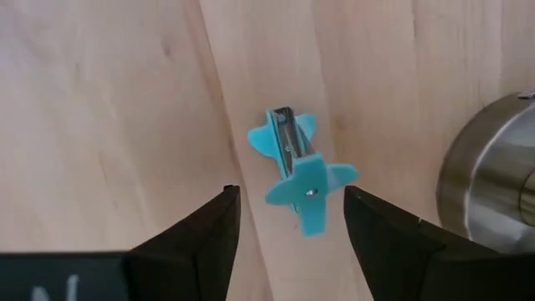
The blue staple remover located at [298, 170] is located 2.6 centimeters from the end effector's fingertips.
